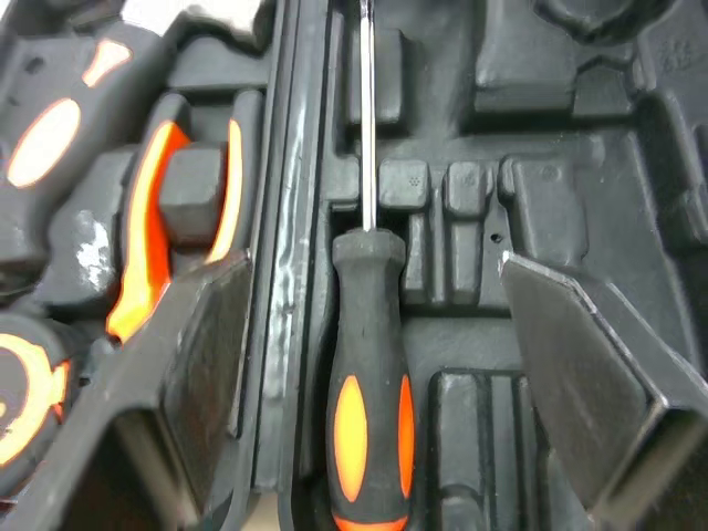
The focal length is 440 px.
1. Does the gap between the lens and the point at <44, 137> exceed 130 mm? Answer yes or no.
yes
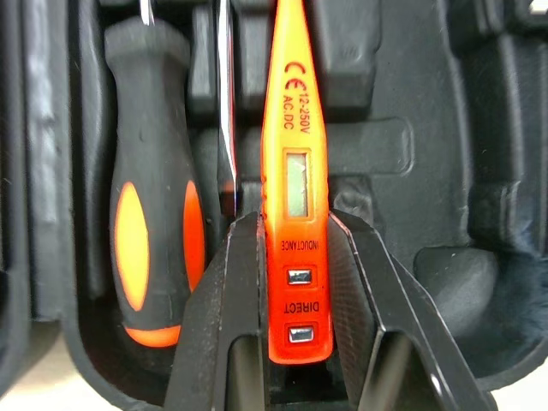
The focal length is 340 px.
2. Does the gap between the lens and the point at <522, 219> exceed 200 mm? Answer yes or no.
no
